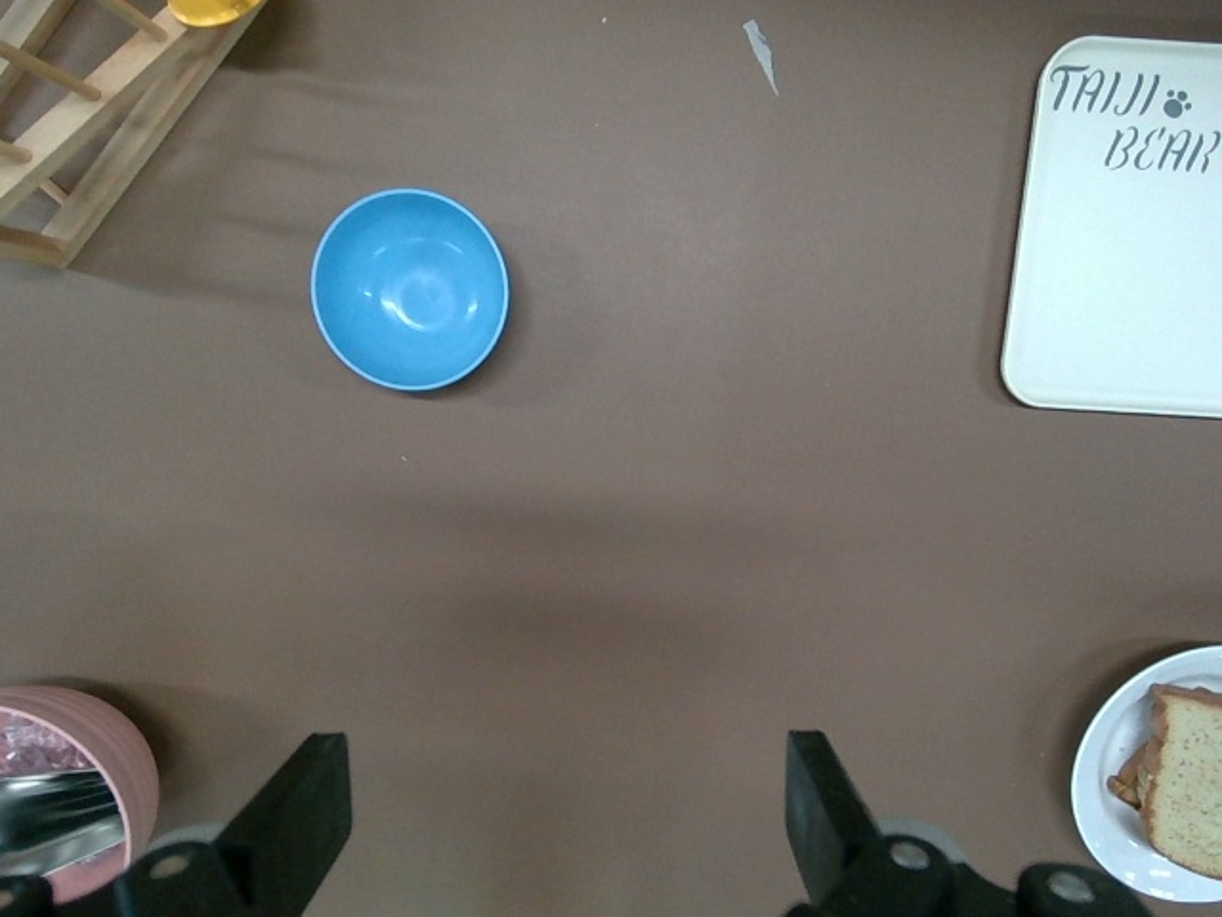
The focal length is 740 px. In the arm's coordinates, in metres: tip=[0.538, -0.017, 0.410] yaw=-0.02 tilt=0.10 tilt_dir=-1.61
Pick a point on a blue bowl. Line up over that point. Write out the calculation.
Blue bowl: pixel (409, 281)
Spot straight below the gripper: (604, 447)
Gap right in the image ≈ -0.139 m
Gap up in the image ≈ 0.127 m
Image right, in the arm's axes = (cos(yaw), sin(yaw)) = (cos(-0.02), sin(-0.02)) = (1.000, -0.020)
Image up, in the arm's axes = (-sin(yaw), cos(yaw)) = (0.020, 1.000)
Move = gap right × image right + gap up × image up = -0.139 × (1.000, -0.020) + 0.127 × (0.020, 1.000) = (-0.136, 0.130) m
Target = tip + move = (0.538, -0.017) + (-0.136, 0.130) = (0.402, 0.113) m
Length of the move = √((-0.136)² + 0.130²) = 0.188 m
Lined up before the move (within 0.02 m)? 0.188 ≥ 0.02, so no
